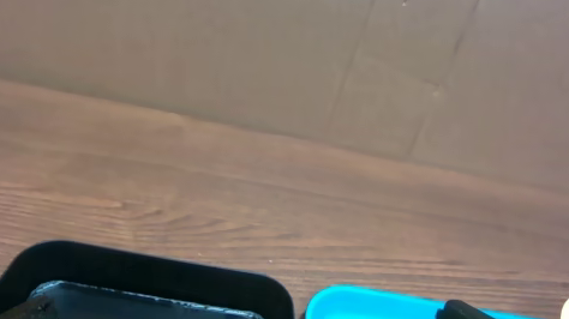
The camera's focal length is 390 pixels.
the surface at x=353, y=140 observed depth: 661 mm
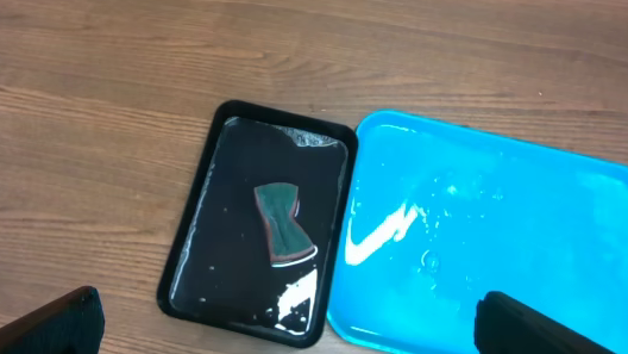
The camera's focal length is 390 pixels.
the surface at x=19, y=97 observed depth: 503 mm
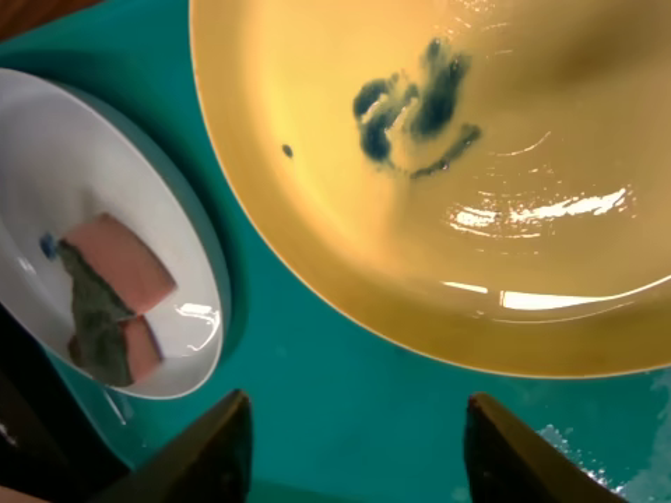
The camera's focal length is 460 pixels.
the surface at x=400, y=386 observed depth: 217 mm
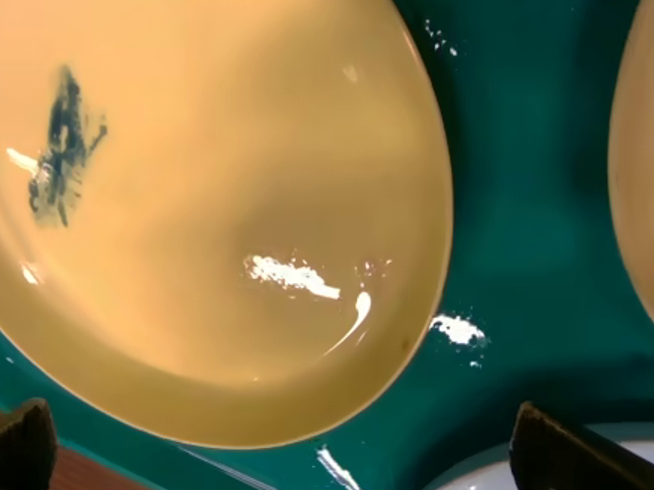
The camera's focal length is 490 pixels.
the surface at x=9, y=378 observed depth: 223 mm
